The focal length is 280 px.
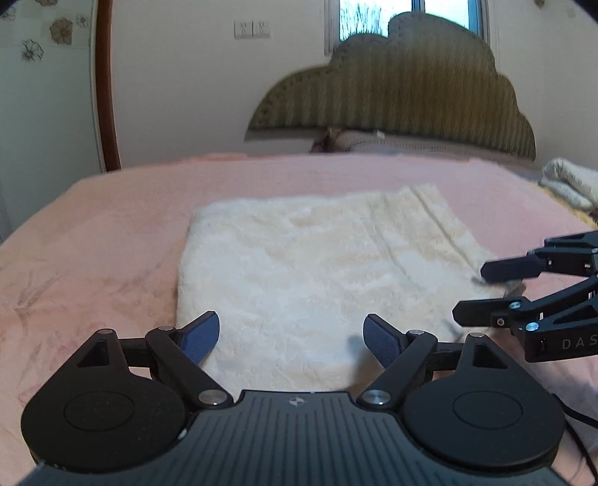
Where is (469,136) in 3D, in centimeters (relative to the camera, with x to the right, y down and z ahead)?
(108.8, -72.8, 140.6)

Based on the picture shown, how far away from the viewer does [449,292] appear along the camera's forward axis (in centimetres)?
18.2

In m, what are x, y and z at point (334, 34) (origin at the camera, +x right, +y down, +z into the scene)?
(0.196, -1.110, 1.098)

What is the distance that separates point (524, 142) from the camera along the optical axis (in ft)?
4.797

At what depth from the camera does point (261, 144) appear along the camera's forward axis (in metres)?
1.340

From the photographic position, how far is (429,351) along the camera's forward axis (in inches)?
3.22

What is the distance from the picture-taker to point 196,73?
1.100 metres

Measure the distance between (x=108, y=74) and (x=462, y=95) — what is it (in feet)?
6.449

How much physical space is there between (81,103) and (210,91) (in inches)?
25.76

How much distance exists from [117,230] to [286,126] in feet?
3.863

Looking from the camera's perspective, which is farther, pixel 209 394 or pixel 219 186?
pixel 219 186

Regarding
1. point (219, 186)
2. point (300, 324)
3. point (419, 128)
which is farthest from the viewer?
point (419, 128)

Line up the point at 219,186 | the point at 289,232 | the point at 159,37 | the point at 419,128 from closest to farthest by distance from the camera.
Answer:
the point at 289,232 → the point at 219,186 → the point at 159,37 → the point at 419,128

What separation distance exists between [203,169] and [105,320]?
400 millimetres

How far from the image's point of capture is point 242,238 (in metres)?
0.222

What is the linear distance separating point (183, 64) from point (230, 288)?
1.387m

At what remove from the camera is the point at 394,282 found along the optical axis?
194 mm

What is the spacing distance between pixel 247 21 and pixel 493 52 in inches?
61.17

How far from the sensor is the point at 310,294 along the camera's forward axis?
18.4cm

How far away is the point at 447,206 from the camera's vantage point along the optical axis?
261 mm

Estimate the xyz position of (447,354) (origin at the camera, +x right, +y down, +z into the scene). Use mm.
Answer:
(51, 35, 80)

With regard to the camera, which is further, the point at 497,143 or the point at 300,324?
the point at 497,143

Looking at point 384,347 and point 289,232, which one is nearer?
point 384,347
